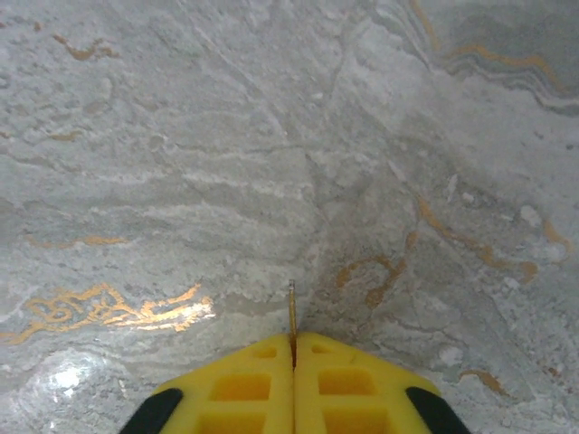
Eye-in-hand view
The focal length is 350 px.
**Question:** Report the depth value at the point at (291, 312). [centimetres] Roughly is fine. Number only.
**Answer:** 9

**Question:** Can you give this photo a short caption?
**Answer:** Yellow gripper jaws pinch a thin object above a grey marbled surface.

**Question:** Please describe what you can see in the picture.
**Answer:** Two yellow gripper jaws with cut-out openings meet at the bottom of the view, with a slim stick-like object poking out between them, over a shiny grey marble-look surface with gold veins.

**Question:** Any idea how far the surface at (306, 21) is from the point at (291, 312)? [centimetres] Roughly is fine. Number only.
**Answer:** 7

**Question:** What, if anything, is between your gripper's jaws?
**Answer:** A thin, narrow, brownish object with a greyish tip is sticking out from between the jaws.

